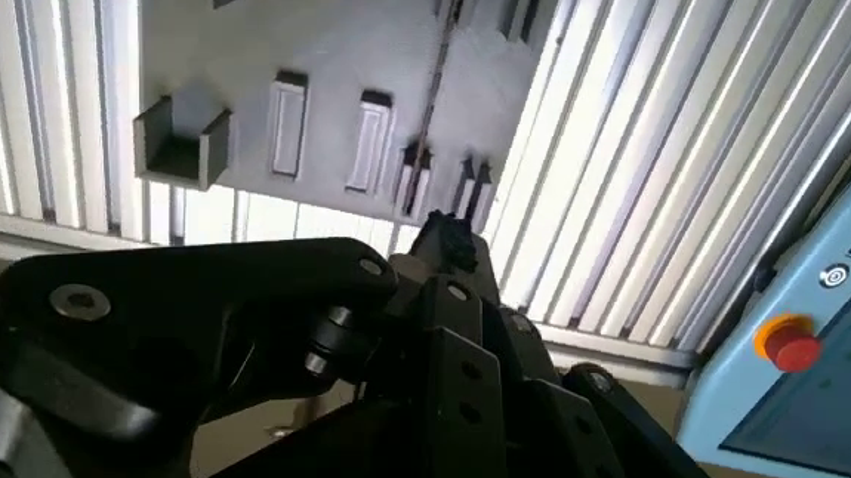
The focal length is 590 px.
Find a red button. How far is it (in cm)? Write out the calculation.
Position in the image: (792, 345)
Endpoints: (774, 330), (810, 366)
Size in pixels = sqrt((810 - 774)**2 + (366 - 330)**2) = 51 px
True size ~ 3.0 cm
Distance = focal length * true size / size in pixels = 590 * 3.0 / 51 = 34.7 cm
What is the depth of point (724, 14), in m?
0.307
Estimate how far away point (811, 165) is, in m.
0.353
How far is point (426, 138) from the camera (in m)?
0.336
